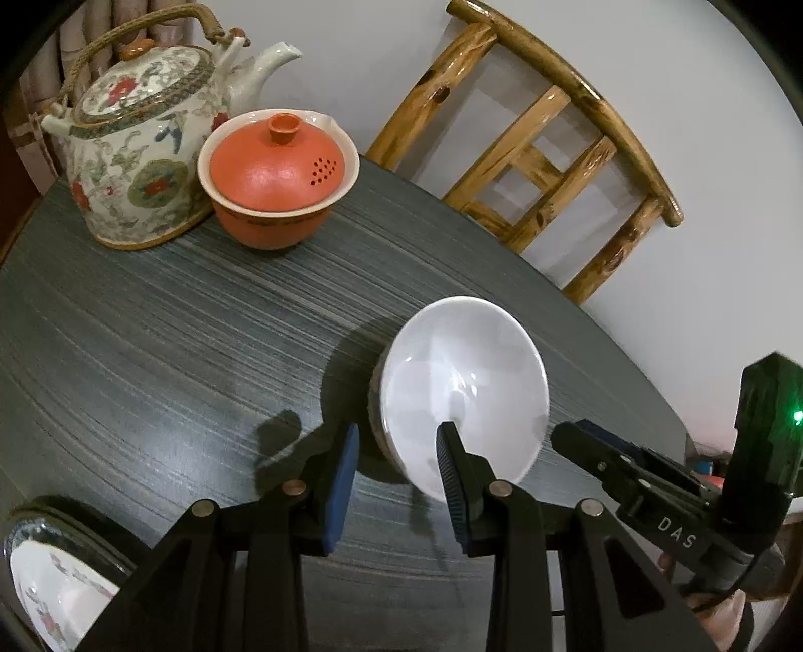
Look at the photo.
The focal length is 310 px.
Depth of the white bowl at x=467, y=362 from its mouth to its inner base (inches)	2.2
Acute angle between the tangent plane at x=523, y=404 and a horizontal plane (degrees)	70
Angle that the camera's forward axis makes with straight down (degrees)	30
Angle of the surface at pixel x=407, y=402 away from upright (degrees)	85
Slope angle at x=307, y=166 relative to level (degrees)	18
